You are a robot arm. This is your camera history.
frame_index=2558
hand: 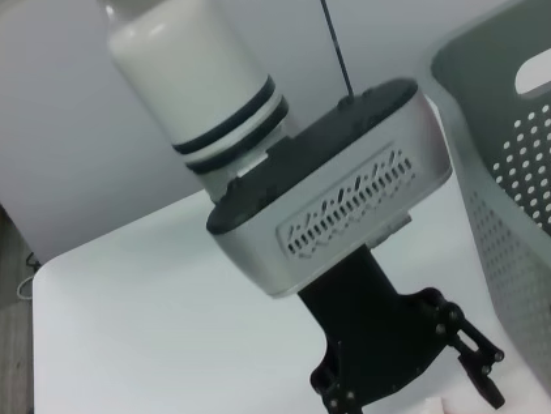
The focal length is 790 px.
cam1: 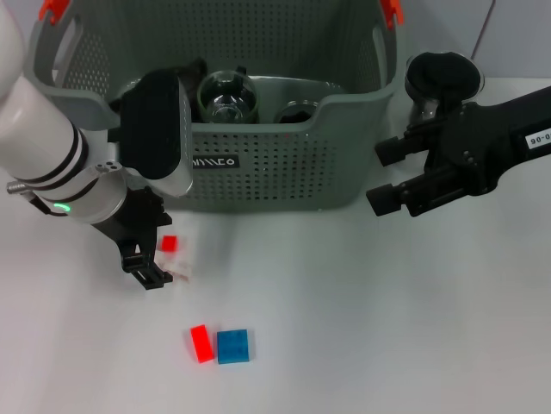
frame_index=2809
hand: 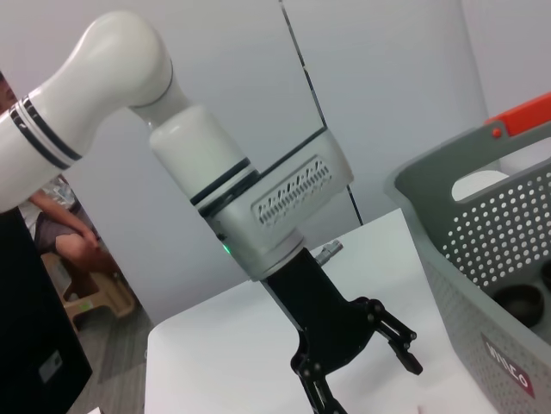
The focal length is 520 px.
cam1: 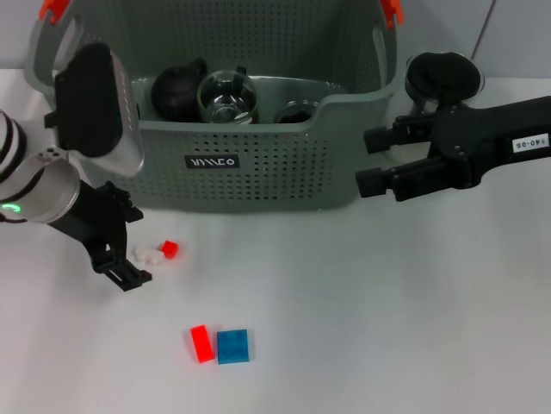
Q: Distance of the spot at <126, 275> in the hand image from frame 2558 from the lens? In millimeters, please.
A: 720 mm
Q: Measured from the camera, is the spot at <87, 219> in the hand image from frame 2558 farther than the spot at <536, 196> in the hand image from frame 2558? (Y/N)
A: Y
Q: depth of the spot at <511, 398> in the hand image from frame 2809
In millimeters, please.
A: 371 mm
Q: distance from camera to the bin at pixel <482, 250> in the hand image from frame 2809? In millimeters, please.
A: 520 mm
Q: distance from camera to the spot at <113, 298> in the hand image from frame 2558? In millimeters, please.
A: 699 mm
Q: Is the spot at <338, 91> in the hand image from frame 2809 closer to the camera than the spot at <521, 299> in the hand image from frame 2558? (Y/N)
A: N
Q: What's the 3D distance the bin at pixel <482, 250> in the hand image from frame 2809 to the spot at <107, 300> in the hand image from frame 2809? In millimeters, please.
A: 2082 mm
